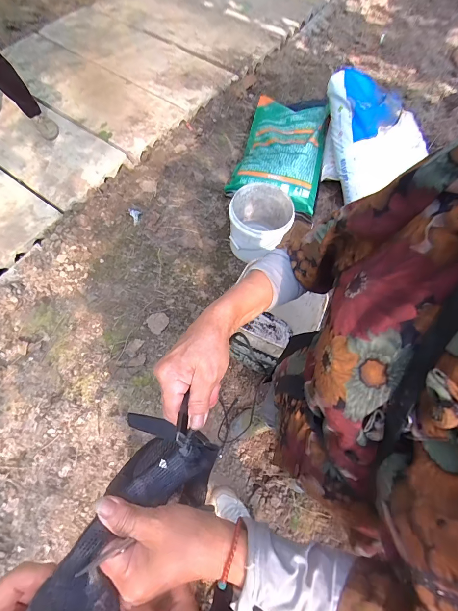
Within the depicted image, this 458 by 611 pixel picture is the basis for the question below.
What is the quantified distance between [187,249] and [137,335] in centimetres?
47.0

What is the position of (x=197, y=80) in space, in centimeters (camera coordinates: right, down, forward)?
(-19.1, -138.2, 184.5)

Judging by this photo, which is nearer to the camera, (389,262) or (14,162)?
(389,262)

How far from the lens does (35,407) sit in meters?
1.18

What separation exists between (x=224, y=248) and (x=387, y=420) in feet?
4.18

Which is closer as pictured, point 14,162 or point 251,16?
point 14,162

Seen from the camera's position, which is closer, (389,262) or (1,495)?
(389,262)

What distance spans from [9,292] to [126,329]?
0.57 meters

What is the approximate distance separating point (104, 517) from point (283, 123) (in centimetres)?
188.2

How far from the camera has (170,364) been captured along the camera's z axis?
27.9 centimetres

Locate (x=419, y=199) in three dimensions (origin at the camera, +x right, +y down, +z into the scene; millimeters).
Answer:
(139, -77, 219)

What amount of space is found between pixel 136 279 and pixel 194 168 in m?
0.69

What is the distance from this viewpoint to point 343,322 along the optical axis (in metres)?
0.24

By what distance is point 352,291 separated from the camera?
0.24m

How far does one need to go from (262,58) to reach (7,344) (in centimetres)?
229.5

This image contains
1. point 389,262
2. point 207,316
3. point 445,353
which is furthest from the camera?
point 207,316

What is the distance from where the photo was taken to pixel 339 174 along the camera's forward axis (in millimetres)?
1567

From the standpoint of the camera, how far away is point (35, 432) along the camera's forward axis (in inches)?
44.84

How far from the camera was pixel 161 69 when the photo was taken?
71.87 inches

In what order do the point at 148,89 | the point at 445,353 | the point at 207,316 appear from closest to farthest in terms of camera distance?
the point at 445,353, the point at 207,316, the point at 148,89

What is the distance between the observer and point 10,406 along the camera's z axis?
119.2 centimetres

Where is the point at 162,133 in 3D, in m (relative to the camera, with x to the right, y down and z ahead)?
(-0.374, -0.967, 1.692)

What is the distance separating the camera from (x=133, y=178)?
1.60 metres
